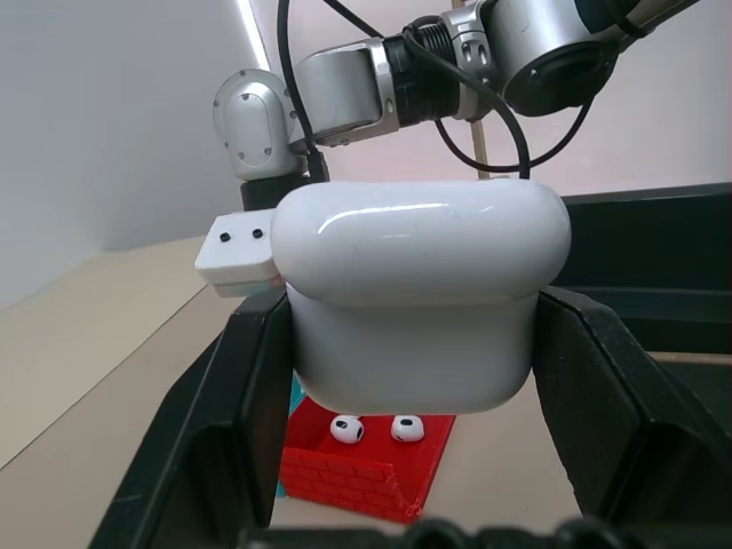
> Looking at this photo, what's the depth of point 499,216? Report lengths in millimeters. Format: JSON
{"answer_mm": 71}
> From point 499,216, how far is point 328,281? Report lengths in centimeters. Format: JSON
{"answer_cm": 2.9}
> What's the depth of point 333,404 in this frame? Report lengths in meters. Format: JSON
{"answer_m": 0.094}
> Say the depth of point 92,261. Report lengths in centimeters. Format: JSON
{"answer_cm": 83.6}
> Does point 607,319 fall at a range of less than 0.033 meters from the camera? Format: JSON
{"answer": false}
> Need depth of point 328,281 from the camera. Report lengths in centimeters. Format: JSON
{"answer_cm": 7.5}
